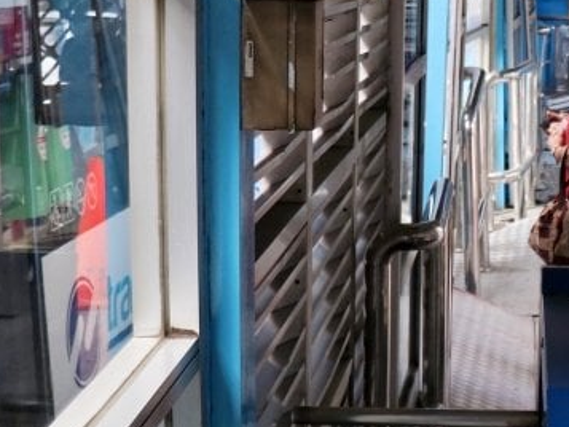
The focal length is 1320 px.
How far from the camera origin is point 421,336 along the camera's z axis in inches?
139

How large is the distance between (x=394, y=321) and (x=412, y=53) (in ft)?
4.82

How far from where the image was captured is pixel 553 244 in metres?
4.20

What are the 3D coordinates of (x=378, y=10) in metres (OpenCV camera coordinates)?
(0.25, -0.55, 3.54)

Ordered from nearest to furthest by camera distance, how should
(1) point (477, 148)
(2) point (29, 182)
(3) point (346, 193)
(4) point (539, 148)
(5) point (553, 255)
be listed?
1. (2) point (29, 182)
2. (3) point (346, 193)
3. (5) point (553, 255)
4. (1) point (477, 148)
5. (4) point (539, 148)

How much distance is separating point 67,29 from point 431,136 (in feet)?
10.6

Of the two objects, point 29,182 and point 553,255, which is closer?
point 29,182

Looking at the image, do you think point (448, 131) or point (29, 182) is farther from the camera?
point (448, 131)

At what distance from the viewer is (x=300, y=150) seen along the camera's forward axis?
2.36 m

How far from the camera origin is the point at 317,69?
68.2 inches

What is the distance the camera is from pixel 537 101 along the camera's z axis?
831 centimetres

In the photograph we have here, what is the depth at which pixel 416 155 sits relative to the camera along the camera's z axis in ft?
15.0

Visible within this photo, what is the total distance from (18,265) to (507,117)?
7.22 meters

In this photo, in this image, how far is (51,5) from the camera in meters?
1.47

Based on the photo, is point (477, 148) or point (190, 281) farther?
point (477, 148)

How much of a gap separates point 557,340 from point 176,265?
65 cm

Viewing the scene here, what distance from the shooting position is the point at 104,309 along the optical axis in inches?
66.3

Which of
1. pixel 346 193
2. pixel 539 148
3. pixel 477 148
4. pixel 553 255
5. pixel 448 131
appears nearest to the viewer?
pixel 346 193

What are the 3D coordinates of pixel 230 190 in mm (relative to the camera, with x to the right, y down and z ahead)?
(-70, -30, 1723)

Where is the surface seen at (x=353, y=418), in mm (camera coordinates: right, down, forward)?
(113, 336, 2177)

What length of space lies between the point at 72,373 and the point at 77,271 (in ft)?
0.42

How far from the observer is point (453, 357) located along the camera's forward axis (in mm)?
4754

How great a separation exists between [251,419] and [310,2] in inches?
23.0
